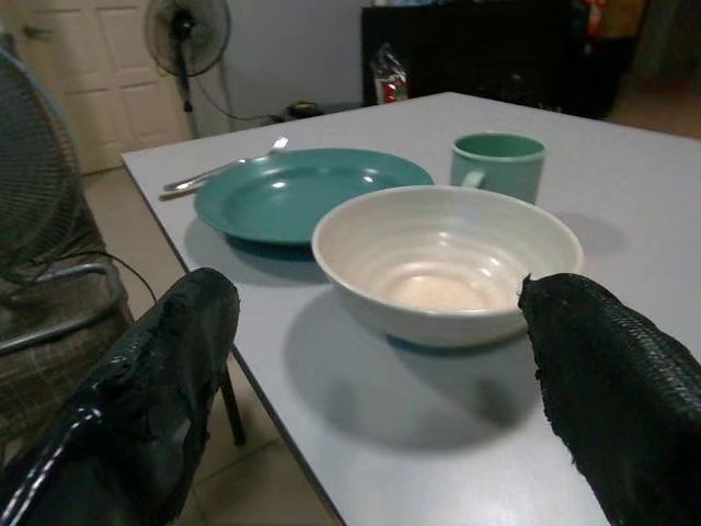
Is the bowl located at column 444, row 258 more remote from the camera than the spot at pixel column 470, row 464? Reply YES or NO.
YES
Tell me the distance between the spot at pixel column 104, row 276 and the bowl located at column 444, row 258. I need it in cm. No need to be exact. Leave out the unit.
75
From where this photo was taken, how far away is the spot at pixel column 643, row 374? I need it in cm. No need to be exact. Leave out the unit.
6
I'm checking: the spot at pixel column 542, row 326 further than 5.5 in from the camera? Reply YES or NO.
NO
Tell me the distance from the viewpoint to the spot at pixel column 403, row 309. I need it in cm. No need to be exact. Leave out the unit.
22
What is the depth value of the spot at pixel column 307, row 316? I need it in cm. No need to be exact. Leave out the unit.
31
